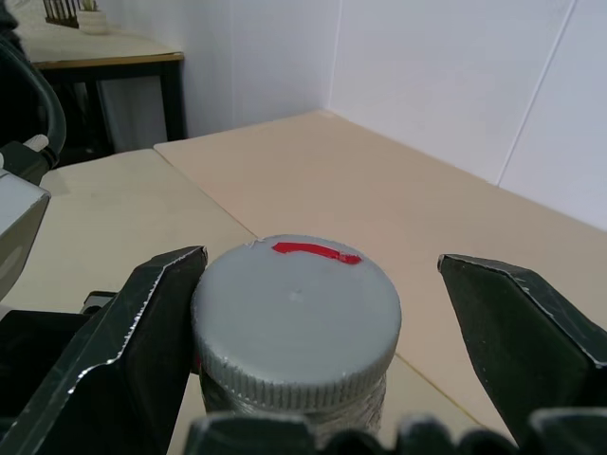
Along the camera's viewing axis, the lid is 3.0 inches out.
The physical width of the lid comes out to 1.7 inches.
